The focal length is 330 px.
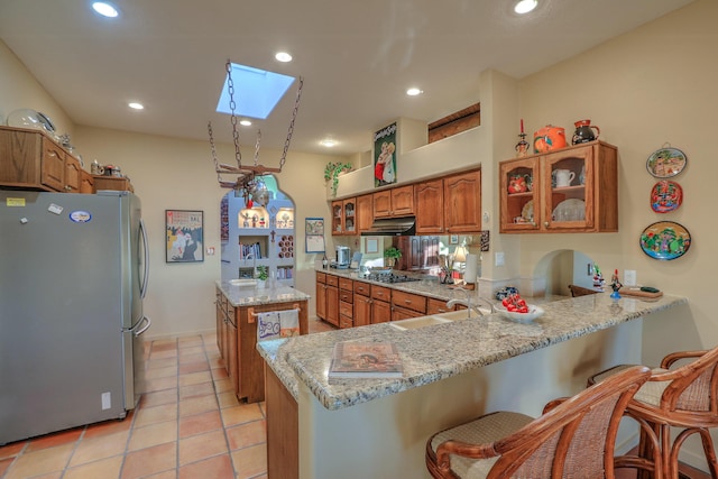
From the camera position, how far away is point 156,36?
2365mm

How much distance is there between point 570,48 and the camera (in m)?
2.52

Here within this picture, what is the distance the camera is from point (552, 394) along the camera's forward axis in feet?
5.73

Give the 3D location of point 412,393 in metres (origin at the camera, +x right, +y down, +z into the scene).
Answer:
(0.20, 0.58, 1.24)

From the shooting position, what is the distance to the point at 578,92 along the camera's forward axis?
2.60 m

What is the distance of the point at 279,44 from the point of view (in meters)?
2.47

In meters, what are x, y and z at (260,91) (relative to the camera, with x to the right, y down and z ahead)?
(-1.09, -1.65, 3.65)

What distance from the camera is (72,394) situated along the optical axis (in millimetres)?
2455

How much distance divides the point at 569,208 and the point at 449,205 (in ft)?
3.94

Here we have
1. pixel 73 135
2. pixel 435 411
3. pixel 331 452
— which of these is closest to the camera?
pixel 331 452

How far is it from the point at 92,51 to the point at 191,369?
3103mm

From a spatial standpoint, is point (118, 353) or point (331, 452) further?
point (118, 353)

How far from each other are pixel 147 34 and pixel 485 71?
2.66 meters

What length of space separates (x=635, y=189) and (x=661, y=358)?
117cm

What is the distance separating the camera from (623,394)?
0.91 m

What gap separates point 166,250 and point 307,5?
3.92m

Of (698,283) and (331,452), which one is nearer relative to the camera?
(331,452)

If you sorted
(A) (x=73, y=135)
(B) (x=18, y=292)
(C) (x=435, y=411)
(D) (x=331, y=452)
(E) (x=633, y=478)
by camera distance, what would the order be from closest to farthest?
(D) (x=331, y=452) → (C) (x=435, y=411) → (E) (x=633, y=478) → (B) (x=18, y=292) → (A) (x=73, y=135)

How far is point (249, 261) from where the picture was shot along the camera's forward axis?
5.43 metres

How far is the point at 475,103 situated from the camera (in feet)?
11.1

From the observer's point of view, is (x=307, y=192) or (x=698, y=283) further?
(x=307, y=192)

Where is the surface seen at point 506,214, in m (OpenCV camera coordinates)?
(1.27, -0.21, 2.83)

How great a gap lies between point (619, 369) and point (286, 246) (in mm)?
4699
